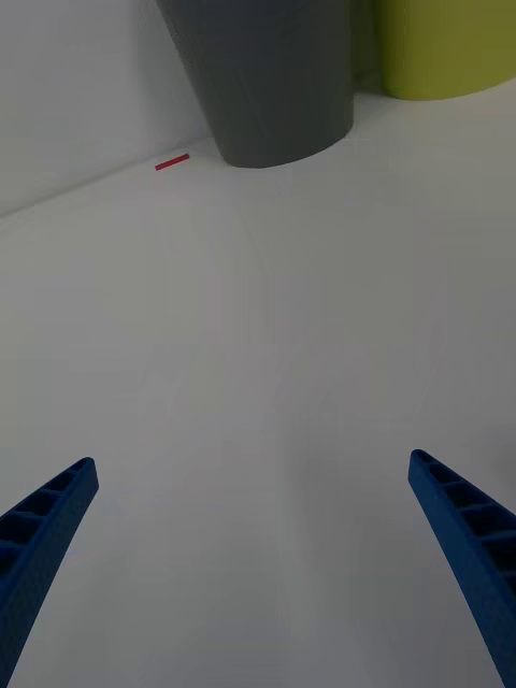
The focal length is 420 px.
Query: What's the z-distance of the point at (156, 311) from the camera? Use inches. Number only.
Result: 12.5
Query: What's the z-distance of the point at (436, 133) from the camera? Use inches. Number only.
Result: 15.4
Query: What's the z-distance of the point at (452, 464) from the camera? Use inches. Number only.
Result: 7.0
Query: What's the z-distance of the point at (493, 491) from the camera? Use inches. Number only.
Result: 6.6
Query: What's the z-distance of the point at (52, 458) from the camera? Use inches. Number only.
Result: 9.5
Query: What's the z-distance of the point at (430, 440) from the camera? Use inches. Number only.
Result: 7.4
